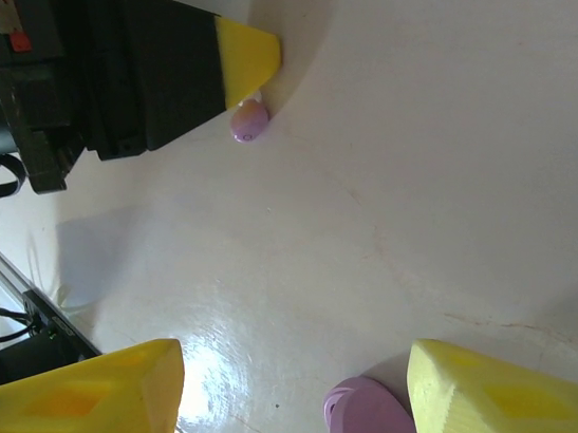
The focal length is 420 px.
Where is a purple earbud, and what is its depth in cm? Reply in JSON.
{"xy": [249, 120], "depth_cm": 19.9}
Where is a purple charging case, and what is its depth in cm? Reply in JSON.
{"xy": [361, 422], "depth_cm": 17.5}
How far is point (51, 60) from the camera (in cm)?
12.7
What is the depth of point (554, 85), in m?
0.127
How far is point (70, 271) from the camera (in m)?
0.418
